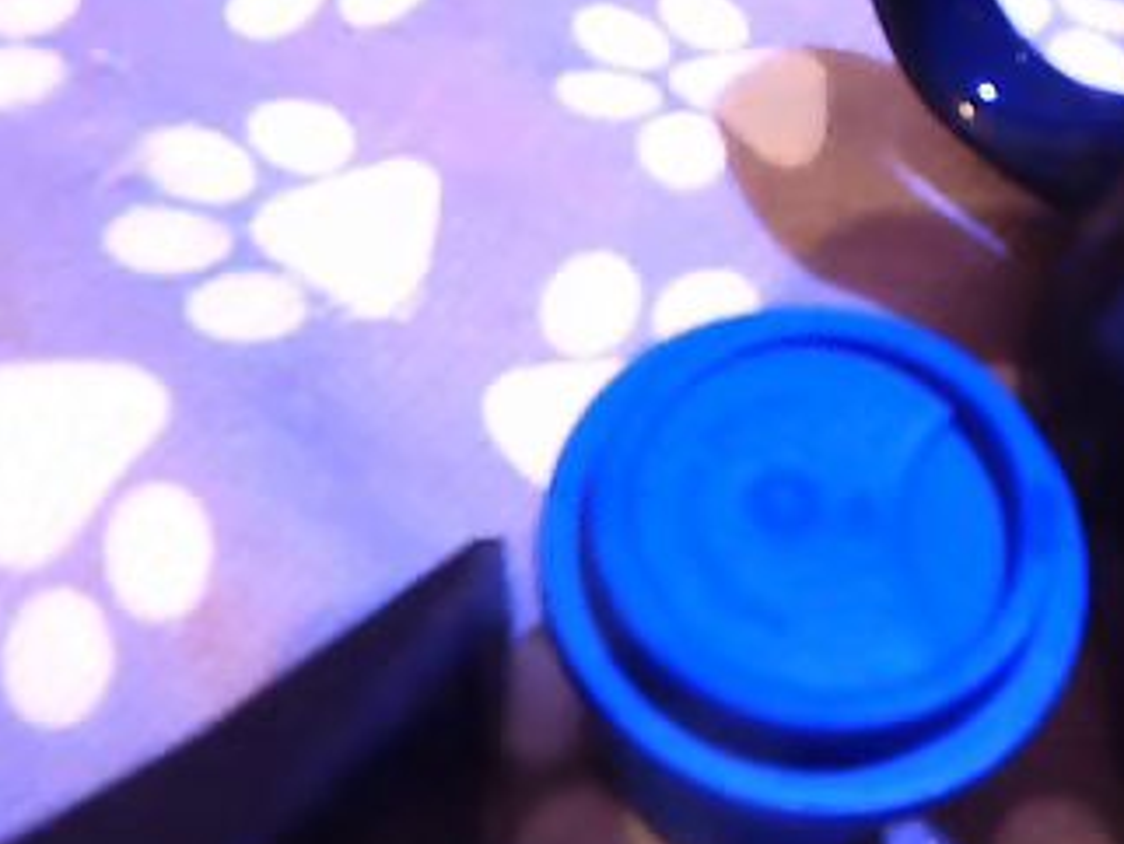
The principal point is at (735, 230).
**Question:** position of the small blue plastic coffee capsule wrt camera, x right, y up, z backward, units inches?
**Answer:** (0.2, -0.9, -3.9)

